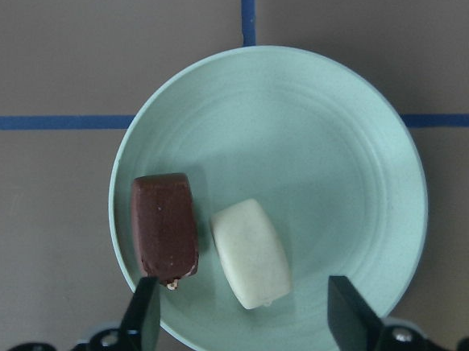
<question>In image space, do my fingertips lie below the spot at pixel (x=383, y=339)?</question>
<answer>no</answer>
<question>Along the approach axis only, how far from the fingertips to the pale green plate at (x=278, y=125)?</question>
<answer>10.3 cm</answer>
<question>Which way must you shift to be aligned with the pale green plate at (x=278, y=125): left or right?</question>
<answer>right</answer>
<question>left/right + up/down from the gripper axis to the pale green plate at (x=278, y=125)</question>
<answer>right by 3.2 cm, up by 7.0 cm</answer>
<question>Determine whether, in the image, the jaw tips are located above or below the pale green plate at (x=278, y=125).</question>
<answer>below</answer>
